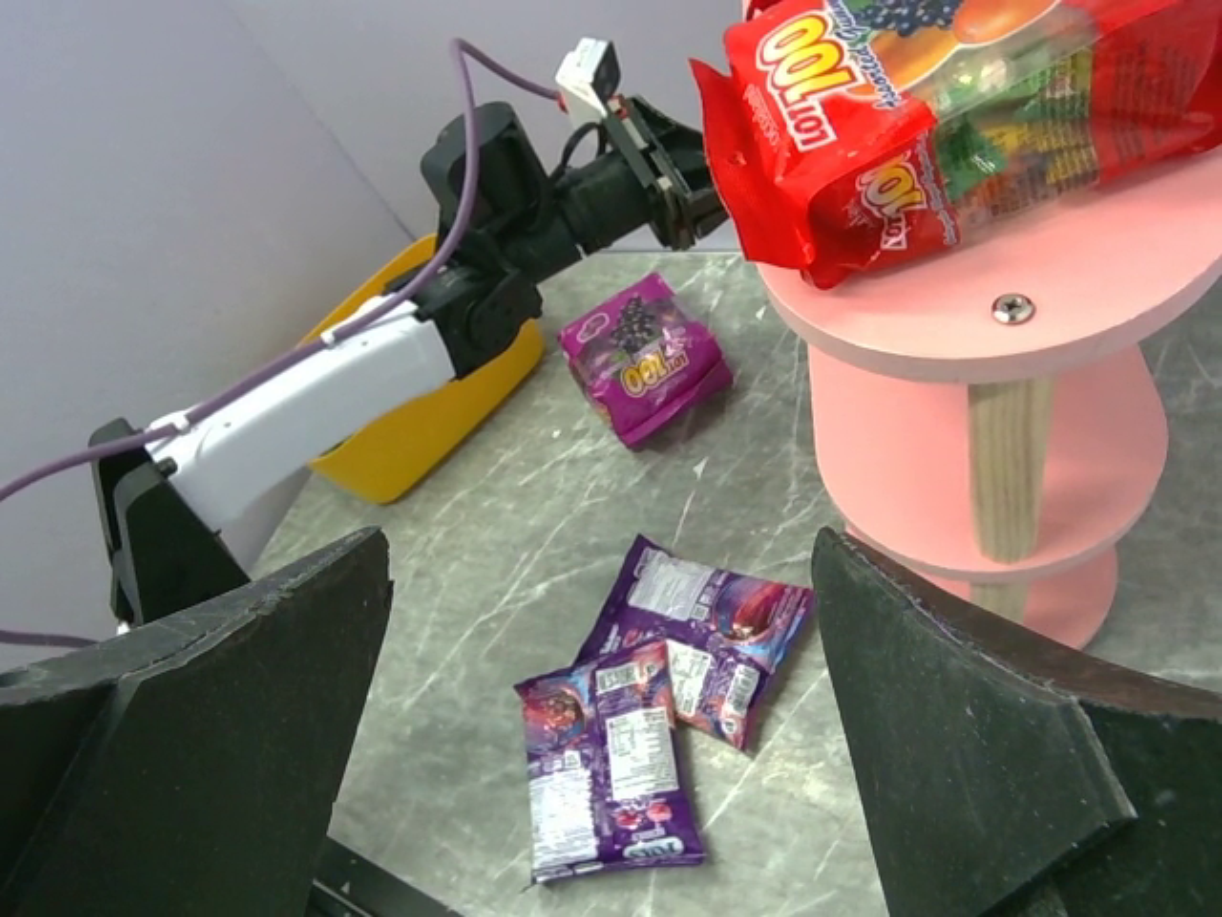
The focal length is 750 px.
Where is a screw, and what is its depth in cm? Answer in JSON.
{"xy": [1012, 310], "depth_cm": 25.5}
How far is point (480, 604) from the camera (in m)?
0.725
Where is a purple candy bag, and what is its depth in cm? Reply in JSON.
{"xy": [608, 801], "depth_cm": 54.4}
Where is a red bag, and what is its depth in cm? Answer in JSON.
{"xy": [881, 128], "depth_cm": 25.5}
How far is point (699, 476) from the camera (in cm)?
71.2
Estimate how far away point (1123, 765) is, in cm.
5.5
